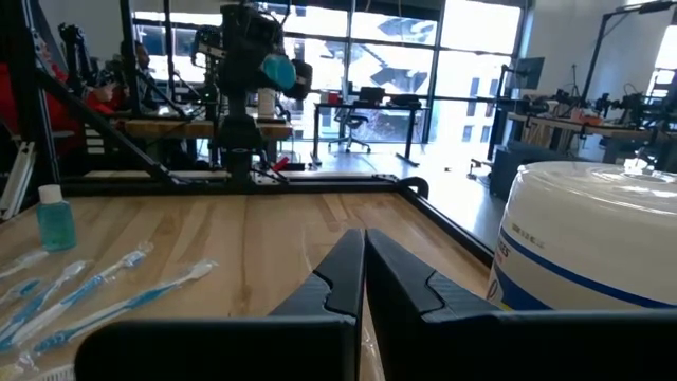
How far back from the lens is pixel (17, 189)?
about 23 inches
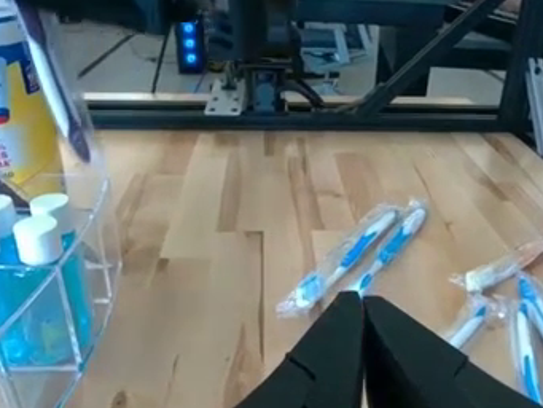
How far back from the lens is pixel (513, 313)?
about 14 inches
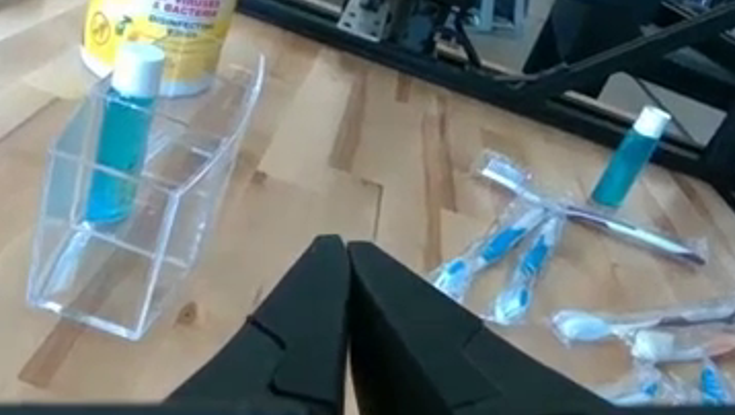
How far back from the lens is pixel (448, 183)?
about 21 inches
